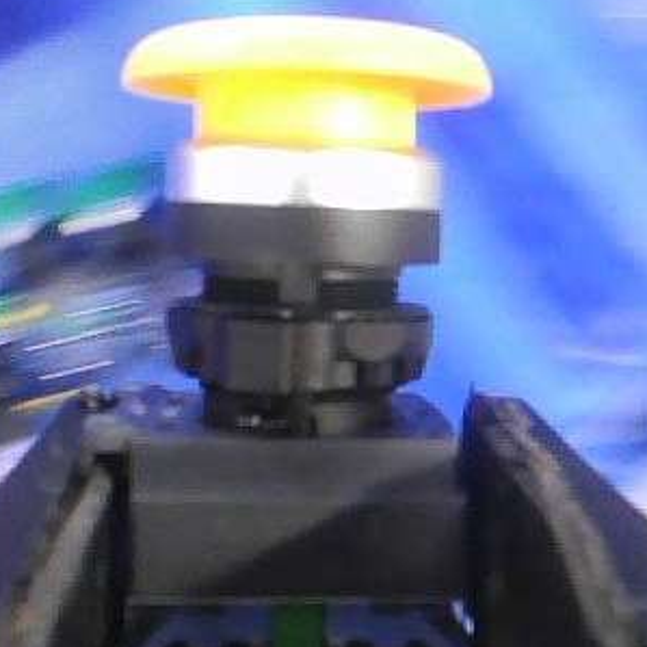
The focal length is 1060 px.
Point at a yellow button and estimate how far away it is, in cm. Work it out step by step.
Location: (295, 81)
Edges: (124, 77), (489, 85)
Apparent size = sqrt((489 - 124)^2 + (85 - 77)^2) = 365 px
Real size ≈ 3.8 cm
Distance from the camera = focal length * real size / apparent size = 1060 * 3.8 / 365 = 11.0 cm
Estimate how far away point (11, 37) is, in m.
0.447
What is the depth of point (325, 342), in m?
0.106
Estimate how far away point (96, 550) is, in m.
0.100
